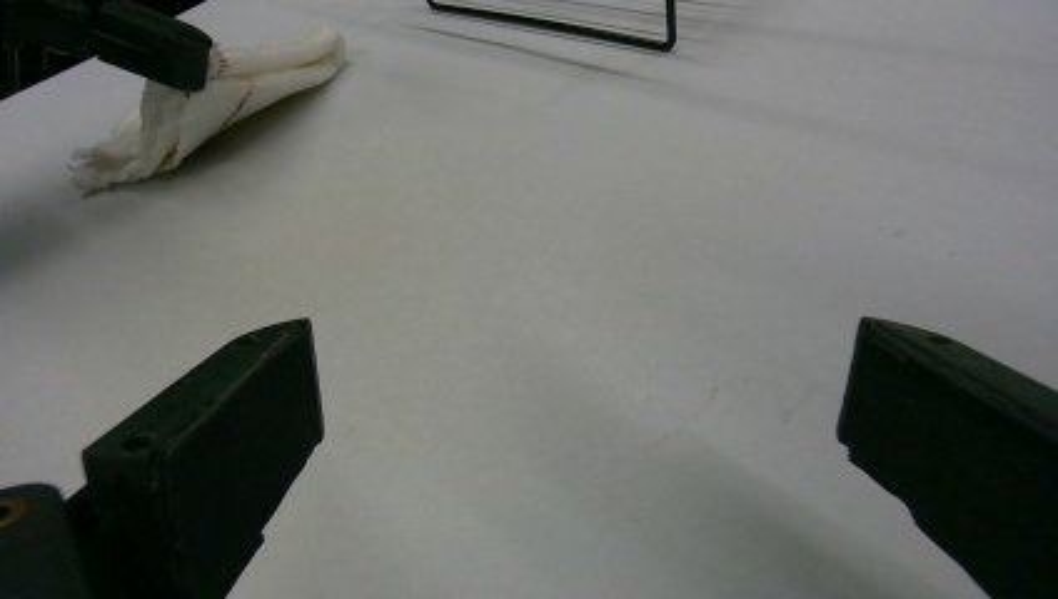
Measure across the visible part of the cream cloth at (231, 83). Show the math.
Physical span: about 17.3 cm
Edge pixels: (76, 173), (325, 30)
Apparent span = sqrt((325 - 76)^2 + (173 - 30)^2) = 287 px
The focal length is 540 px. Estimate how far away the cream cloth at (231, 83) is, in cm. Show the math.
Distance from the camera = focal length * physical span / apparent span = 540 * 17.3 / 287 = 32.6 cm
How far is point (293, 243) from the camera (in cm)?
23.7
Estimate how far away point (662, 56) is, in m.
0.270
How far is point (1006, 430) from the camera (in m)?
0.064
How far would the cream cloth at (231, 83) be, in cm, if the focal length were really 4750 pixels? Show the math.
Distance from the camera = focal length * physical span / apparent span = 4750 * 17.3 / 287 = 286.3 cm
